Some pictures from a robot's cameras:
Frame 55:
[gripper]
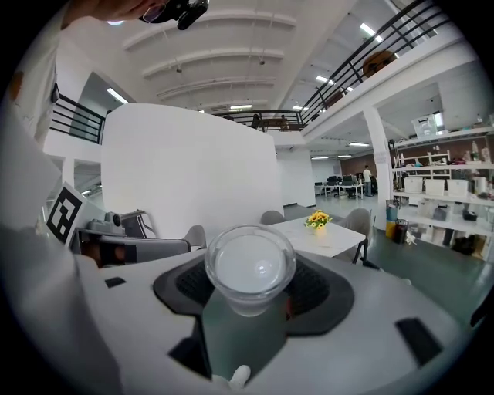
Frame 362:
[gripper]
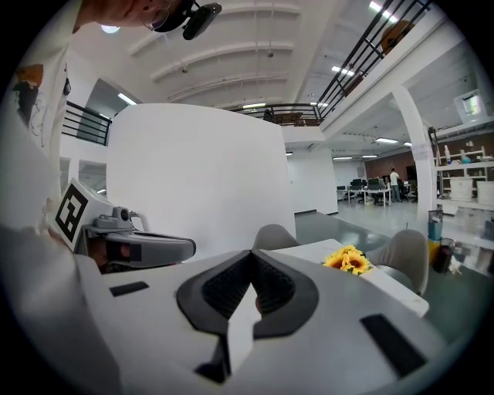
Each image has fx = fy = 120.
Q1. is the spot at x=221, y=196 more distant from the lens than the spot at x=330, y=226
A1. no

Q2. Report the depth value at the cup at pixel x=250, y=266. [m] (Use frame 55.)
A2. 0.07

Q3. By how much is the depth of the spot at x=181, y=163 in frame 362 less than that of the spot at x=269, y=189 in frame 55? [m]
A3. 0.49

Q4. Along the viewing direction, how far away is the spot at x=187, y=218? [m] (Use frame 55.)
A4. 1.86

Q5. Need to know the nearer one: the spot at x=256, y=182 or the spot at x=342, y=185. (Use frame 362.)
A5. spot at x=256, y=182

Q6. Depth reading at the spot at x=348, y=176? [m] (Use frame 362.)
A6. 4.67

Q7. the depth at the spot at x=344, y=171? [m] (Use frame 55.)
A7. 5.41

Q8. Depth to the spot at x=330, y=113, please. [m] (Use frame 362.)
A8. 2.62

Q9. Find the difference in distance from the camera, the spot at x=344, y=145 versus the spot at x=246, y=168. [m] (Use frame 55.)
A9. 1.75

